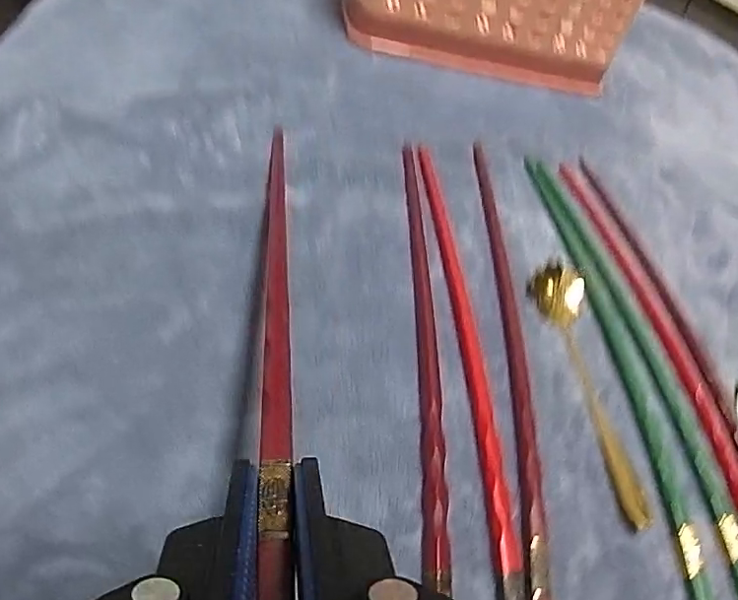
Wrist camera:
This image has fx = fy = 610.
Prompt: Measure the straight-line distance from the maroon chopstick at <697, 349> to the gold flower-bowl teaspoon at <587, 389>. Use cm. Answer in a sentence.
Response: A string stretched from the maroon chopstick at <697, 349> to the gold flower-bowl teaspoon at <587, 389> would measure 7.7cm.

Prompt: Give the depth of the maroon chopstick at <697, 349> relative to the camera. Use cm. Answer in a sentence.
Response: The camera's distance to the maroon chopstick at <697, 349> comes out to 26.4cm.

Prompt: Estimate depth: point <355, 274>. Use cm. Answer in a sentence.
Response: The camera sees point <355, 274> at a depth of 24.1cm.

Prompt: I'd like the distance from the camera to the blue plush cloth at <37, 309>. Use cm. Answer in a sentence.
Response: The blue plush cloth at <37, 309> sits 19.6cm from the camera.

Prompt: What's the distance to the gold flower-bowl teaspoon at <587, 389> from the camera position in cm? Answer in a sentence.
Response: The gold flower-bowl teaspoon at <587, 389> has a depth from the camera of 23.7cm.

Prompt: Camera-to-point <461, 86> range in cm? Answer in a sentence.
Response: The z-distance from the camera to point <461, 86> is 35.0cm.

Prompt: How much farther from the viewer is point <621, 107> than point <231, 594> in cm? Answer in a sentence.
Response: Seen from the camera, point <621, 107> lies further off than point <231, 594> by about 32.3cm.

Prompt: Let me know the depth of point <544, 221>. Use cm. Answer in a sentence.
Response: The z-distance from the camera to point <544, 221> is 29.2cm.

